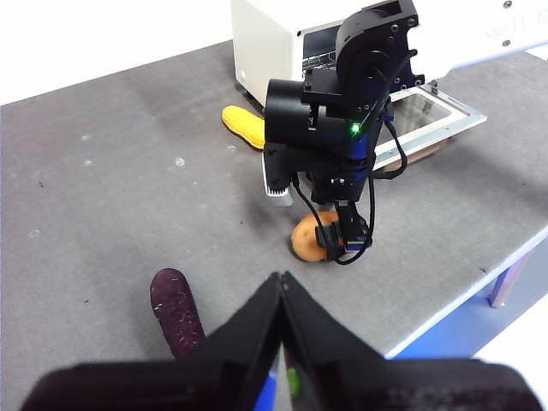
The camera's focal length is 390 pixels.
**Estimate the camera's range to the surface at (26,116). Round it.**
approx. 73 centimetres

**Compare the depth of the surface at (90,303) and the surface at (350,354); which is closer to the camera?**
the surface at (350,354)

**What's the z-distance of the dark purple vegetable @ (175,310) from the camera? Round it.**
approx. 42 centimetres

